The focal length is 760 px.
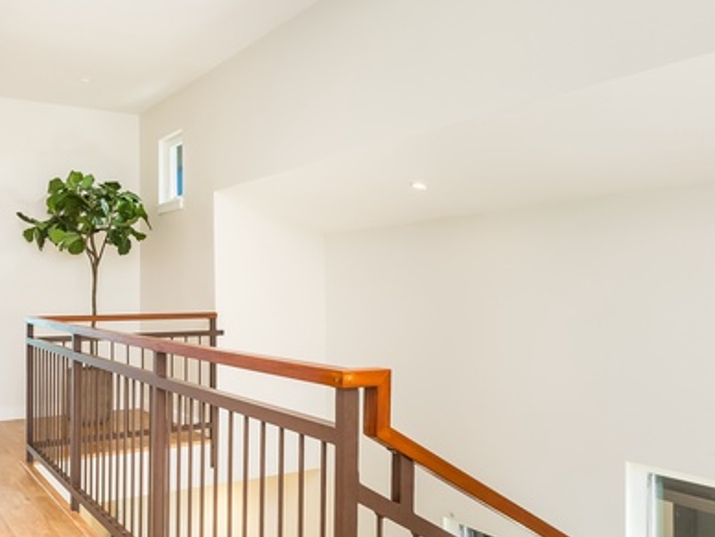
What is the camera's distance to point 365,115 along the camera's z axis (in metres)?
3.82

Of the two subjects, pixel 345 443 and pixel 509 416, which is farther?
pixel 509 416

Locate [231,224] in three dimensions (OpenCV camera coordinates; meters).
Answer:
(-0.92, -0.32, 5.48)

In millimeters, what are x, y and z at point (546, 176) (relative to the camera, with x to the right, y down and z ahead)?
(917, -447, 3717)

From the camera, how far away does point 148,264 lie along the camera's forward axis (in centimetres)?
657

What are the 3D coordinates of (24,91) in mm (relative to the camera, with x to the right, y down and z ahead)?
(-2570, -1361, 5831)

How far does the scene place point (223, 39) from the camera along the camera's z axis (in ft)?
15.6

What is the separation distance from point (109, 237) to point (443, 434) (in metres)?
3.01

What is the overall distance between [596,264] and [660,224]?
41 cm

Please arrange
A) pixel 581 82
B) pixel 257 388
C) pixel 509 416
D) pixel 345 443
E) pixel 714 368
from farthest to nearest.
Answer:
pixel 257 388, pixel 509 416, pixel 714 368, pixel 581 82, pixel 345 443

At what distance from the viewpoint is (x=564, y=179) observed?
3742 mm

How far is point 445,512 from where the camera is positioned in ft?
16.6

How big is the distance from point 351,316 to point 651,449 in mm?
2506

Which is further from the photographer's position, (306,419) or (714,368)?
(714,368)

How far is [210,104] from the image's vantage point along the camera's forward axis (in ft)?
17.9

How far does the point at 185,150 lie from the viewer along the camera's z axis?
5811 millimetres

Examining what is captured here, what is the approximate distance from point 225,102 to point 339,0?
4.94ft

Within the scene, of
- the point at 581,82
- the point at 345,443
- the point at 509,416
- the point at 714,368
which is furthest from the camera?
the point at 509,416

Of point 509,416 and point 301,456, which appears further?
point 509,416

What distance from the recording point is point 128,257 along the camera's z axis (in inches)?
262

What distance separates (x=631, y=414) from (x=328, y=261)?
2.75 meters

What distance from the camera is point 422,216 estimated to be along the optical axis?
4.97m

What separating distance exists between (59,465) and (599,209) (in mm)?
3138
